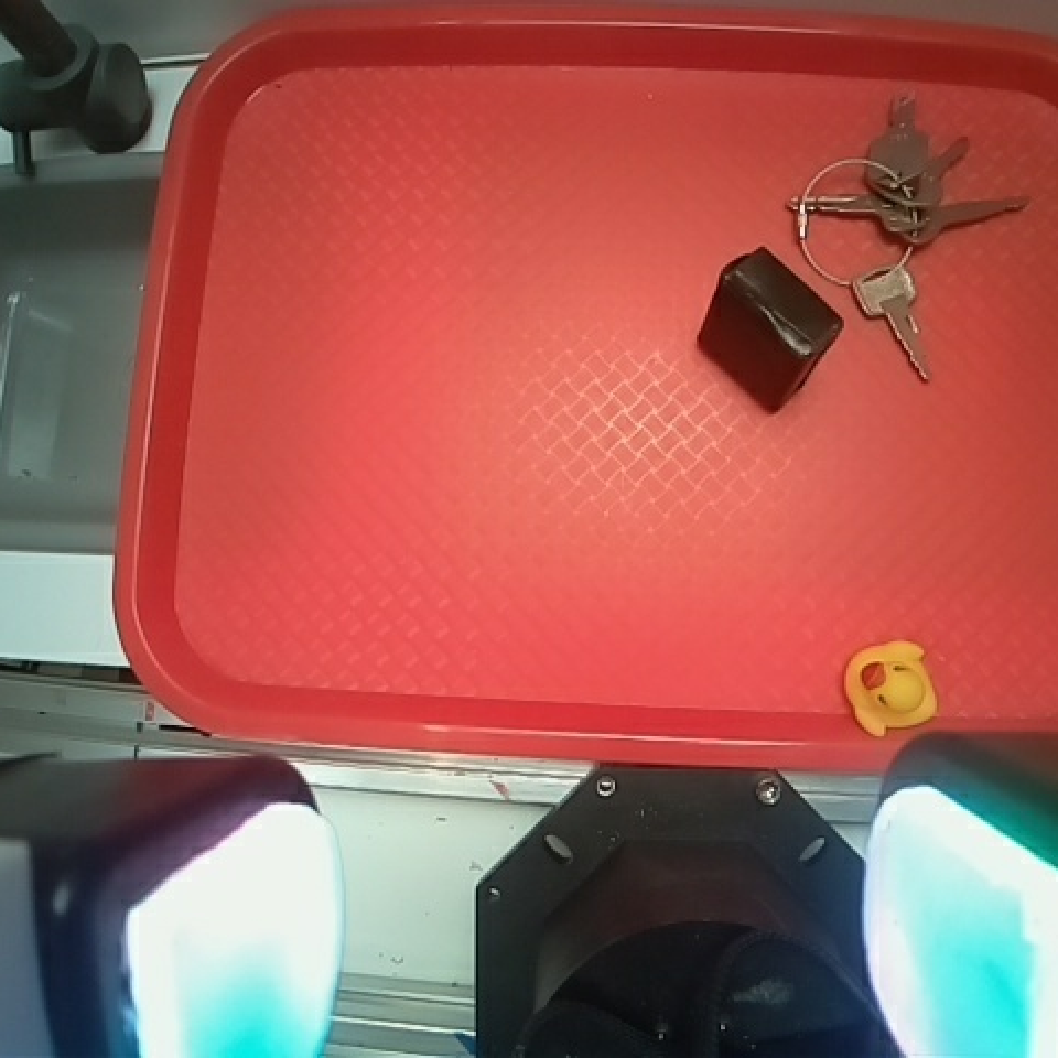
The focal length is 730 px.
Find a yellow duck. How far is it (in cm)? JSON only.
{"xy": [891, 686], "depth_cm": 28.7}
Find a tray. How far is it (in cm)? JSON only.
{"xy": [463, 441], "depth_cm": 30.8}
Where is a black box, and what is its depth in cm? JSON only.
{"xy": [770, 329], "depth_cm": 25.8}
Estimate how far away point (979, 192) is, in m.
0.32
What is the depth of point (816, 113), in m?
0.32
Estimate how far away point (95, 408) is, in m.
0.34
